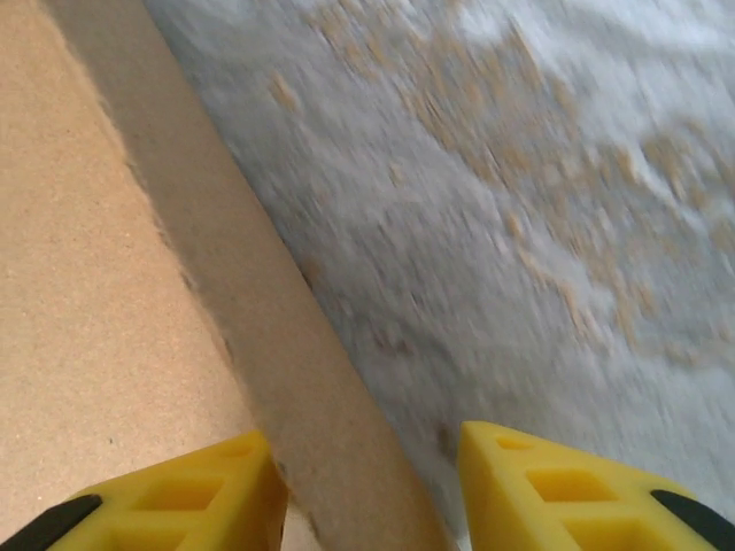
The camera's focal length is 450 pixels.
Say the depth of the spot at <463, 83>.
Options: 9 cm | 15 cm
9 cm
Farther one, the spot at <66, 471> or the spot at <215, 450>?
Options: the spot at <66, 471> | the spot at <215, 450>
the spot at <66, 471>
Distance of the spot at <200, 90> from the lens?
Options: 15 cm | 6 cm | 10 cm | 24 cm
10 cm
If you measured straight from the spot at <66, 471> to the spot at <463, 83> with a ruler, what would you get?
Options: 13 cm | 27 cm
13 cm
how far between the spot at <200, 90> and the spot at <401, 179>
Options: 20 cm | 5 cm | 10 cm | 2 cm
5 cm
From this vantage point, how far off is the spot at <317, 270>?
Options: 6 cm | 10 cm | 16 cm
10 cm
